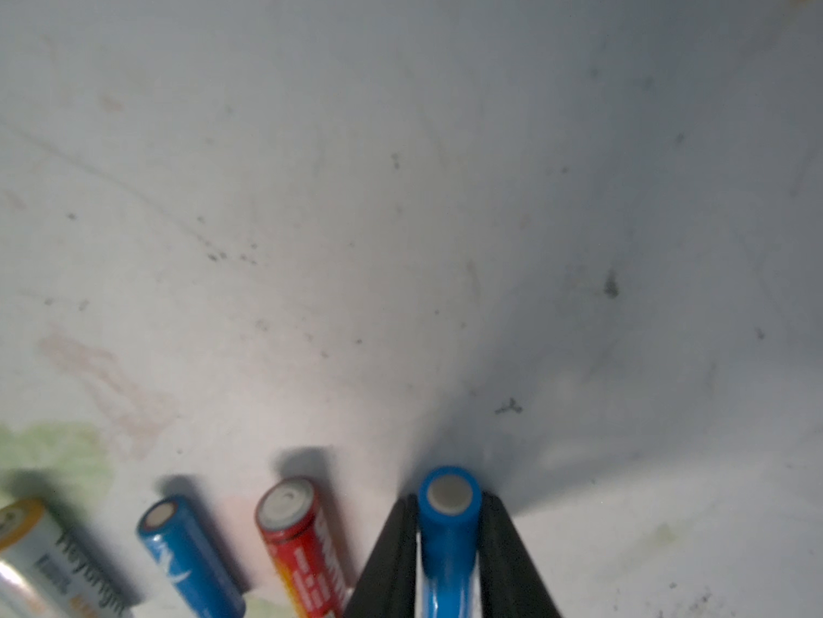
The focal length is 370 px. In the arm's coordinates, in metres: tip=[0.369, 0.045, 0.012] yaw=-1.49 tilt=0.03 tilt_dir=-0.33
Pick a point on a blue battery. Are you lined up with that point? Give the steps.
Blue battery: at (448, 535)
Spot straight below the gripper: (437, 509)
Offset right in the picture ≈ 0.002 m
Offset up in the picture ≈ 0.010 m, ignoring height (the point only appears below the landing spot because of the viewpoint)
Picture right, in the arm's axes = (cos(yaw), sin(yaw)) = (cos(-1.49), sin(-1.49)) = (0.081, -0.997)
Picture up, in the arm's axes = (-sin(yaw), cos(yaw)) = (0.997, 0.081)
Move = offset right × picture right + offset up × picture up = 0.002 × (0.081, -0.997) + 0.010 × (0.997, 0.081) = (0.010, -0.001) m
New position = tip + move = (0.369, 0.045) + (0.010, -0.001) = (0.379, 0.044) m
Distance to move = √(0.010² + (-0.001)²) = 0.010 m
Lined up (within 0.02 m)? 0.010 < 0.02, so yes
